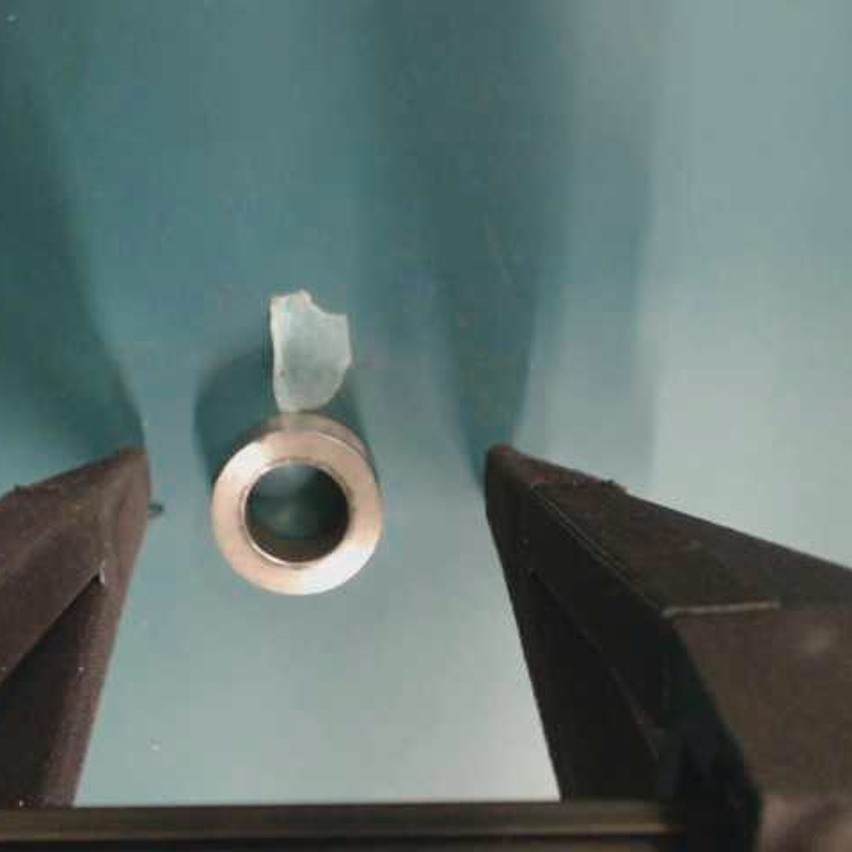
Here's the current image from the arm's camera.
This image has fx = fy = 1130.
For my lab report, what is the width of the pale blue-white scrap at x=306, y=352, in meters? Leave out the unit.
0.012
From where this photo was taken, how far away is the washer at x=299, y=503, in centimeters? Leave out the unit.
17.2
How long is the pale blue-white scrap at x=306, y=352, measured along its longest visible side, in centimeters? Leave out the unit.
1.7
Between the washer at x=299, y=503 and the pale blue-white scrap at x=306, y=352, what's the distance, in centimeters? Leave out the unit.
2.3
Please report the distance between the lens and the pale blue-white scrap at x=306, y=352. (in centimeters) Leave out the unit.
16.7
